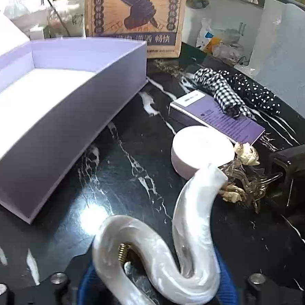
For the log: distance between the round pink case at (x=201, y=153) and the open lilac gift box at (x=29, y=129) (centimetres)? Roughly 12.0 cm.
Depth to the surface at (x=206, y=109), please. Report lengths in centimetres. Roughly 20.7 cm.
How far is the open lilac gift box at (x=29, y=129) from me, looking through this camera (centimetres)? Roughly 11.5 cm.
